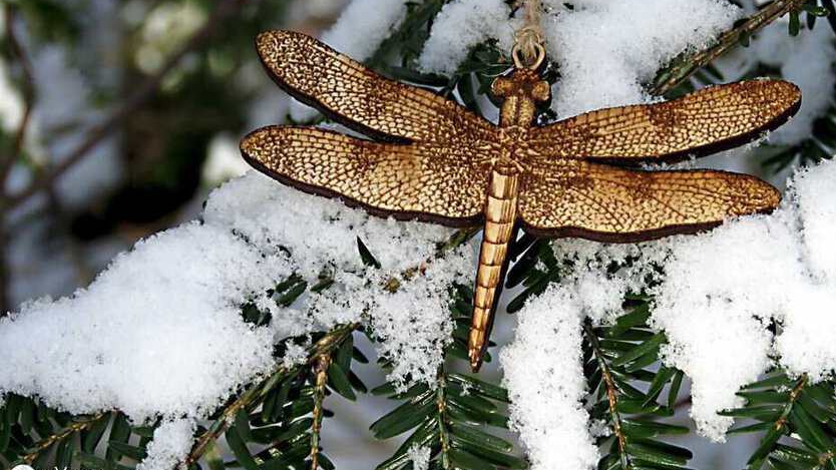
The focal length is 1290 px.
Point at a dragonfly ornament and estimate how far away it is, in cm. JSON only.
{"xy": [512, 158], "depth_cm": 23.6}
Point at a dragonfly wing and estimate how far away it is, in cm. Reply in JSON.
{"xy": [673, 124], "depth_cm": 23.4}
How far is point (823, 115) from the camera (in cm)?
29.6
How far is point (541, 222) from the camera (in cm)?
23.0
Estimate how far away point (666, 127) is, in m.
0.23
